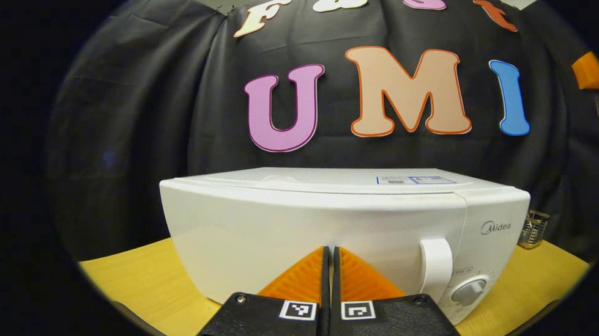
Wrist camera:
Prompt: What's the depth to the surface at (456, 165) (metres)?
Response: around 0.378 metres

Prompt: What's the depth to the door handle at (435, 266) (metres)?
Response: around 0.089 metres

Prompt: What's the depth to the microwave oven at (342, 233) (metres)?
Response: around 0.128 metres

Prompt: What's the depth to the surface at (325, 195) (metres)?
Response: around 0.139 metres

